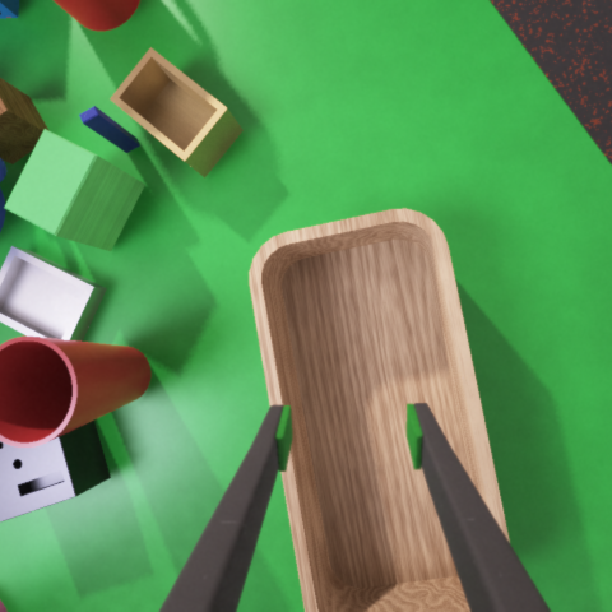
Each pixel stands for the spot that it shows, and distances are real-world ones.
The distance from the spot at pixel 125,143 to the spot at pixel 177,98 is 6 centimetres.
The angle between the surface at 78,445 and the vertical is 0 deg.
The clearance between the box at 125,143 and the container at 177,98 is 1 centimetre.
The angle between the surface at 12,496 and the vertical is 89 deg.
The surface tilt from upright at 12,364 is 6 deg.
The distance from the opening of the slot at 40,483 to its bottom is 1 centimetre.
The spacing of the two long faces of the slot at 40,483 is 1 centimetre.
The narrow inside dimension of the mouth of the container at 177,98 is 4 centimetres.
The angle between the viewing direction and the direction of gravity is 11 deg.
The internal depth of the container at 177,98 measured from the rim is 3 centimetres.
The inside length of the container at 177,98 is 7 centimetres.
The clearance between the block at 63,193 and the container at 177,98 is 4 centimetres.
